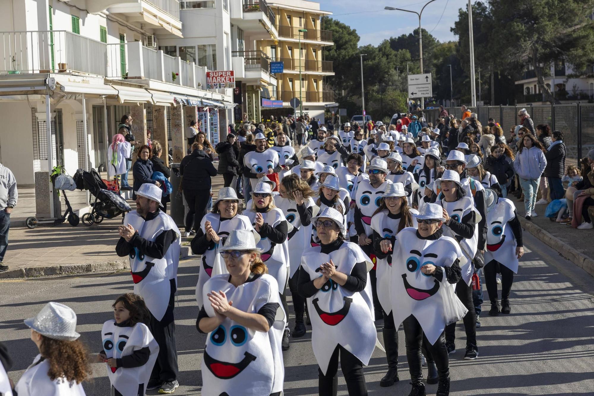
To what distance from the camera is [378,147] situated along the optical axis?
13.9 metres

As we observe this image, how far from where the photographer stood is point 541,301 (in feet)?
30.6

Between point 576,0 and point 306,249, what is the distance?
184 ft

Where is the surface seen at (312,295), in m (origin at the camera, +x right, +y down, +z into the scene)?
(0.12, 0.74, 5.40)

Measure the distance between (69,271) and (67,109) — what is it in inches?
547

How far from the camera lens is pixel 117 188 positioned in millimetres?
16078

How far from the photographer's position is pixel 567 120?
20391 mm

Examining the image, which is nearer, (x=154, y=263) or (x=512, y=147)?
(x=154, y=263)

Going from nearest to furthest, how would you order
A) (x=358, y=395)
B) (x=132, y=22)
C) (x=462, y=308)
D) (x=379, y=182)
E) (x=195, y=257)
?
(x=358, y=395) < (x=462, y=308) < (x=379, y=182) < (x=195, y=257) < (x=132, y=22)

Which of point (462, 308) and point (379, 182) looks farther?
point (379, 182)

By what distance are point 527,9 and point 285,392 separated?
182ft

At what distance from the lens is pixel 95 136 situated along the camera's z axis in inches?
1049

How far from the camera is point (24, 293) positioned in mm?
10312

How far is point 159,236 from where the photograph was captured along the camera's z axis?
6215 mm

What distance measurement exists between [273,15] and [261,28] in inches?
432

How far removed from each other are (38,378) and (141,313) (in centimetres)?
180

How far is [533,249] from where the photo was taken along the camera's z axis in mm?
13031

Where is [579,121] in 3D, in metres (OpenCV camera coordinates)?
(7.42, -2.02, 18.66)

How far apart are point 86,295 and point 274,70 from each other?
46100 mm

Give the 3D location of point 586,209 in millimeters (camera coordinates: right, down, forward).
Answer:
(5799, 238, 14242)

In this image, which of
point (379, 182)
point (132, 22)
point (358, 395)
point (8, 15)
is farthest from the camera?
point (132, 22)

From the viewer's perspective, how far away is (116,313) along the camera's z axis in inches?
208

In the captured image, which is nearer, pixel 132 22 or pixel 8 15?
pixel 8 15
